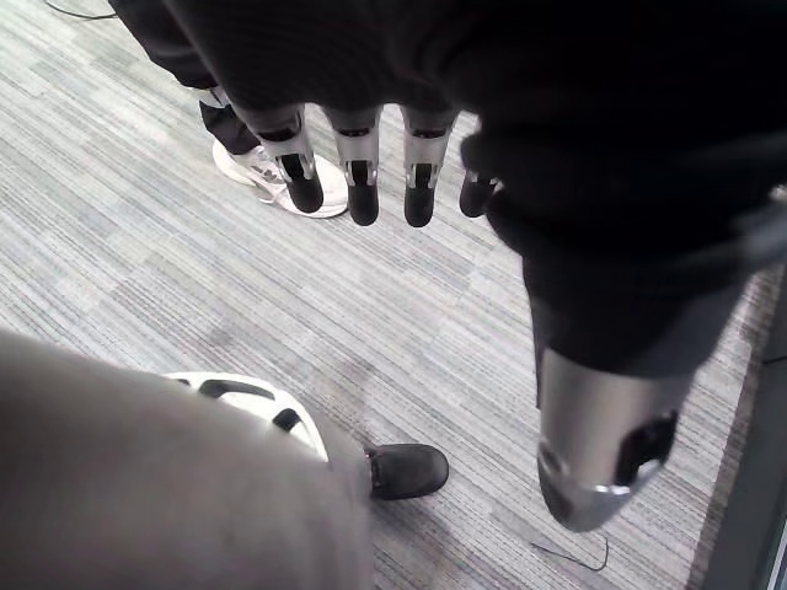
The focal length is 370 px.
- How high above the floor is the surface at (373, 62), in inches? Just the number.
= 21.1
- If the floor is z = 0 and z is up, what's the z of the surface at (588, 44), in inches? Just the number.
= 21.9
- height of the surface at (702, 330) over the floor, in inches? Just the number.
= 20.7
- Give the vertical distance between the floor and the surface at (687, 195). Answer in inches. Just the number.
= 21.5
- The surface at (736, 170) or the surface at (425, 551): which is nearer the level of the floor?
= surface at (425, 551)
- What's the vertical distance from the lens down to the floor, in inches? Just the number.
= 23.0
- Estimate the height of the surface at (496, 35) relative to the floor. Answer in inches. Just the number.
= 21.8
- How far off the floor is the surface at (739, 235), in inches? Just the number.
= 21.3
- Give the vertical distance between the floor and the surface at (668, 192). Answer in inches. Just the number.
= 21.5
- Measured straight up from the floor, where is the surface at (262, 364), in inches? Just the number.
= 0.0
